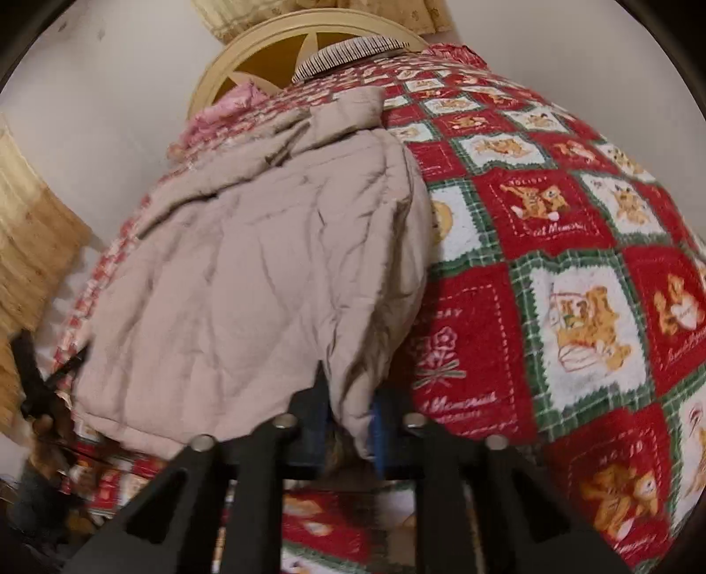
Prompt: Which is more close to camera, the surface at (305, 428) or the surface at (485, 128)? Answer in a sentence.
Response: When the surface at (305, 428) and the surface at (485, 128) are compared by distance to the camera, the closer is the surface at (305, 428).

Prompt: Tell me the distance between the camera and the surface at (237, 318). In m, please. Answer in a sentence.
Response: The depth of the surface at (237, 318) is 0.162 m.

Prompt: In this image, which is closer: the surface at (353, 412) or the surface at (513, 120)? Answer in a sentence.
Response: Out of the surface at (353, 412) and the surface at (513, 120), closest to the camera is the surface at (353, 412).

Prompt: What distance separates the surface at (327, 205) from the camera (m)? Answer in a sentence.
Response: The depth of the surface at (327, 205) is 0.181 m.

Prompt: Please give distance of the surface at (353, 412) from the surface at (431, 415). In m, please. Answer in a sentence.
Response: Between the surface at (353, 412) and the surface at (431, 415), the distance is 0.042 m.

